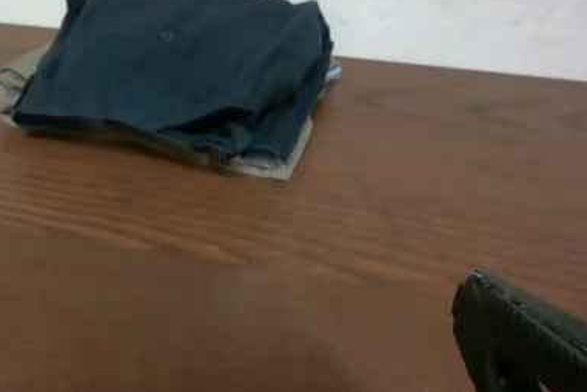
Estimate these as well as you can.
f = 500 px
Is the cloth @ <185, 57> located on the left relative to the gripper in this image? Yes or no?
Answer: yes
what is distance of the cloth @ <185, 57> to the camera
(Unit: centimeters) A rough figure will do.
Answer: 43 cm
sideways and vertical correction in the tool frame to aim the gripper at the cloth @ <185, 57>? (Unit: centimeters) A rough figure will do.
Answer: left 3 cm, down 7 cm
